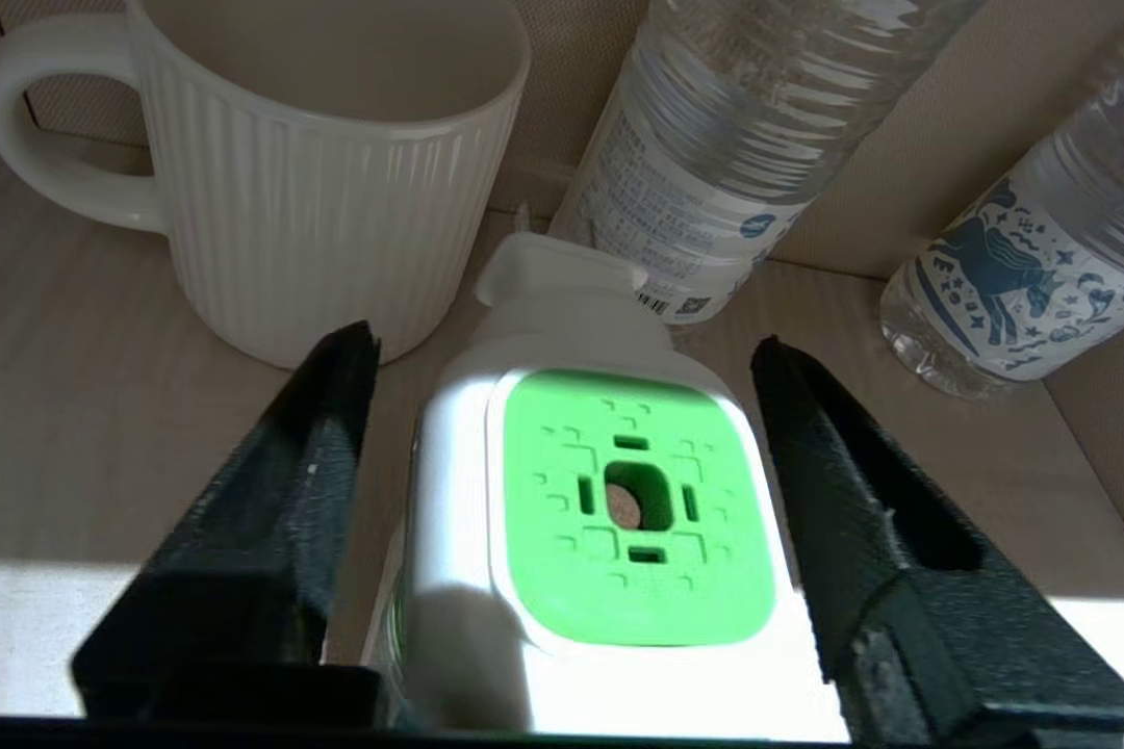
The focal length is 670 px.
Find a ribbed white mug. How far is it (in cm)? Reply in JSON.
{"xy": [361, 201], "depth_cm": 15.8}
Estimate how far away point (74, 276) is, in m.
0.21
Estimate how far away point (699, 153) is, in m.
0.18
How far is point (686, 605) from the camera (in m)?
0.08
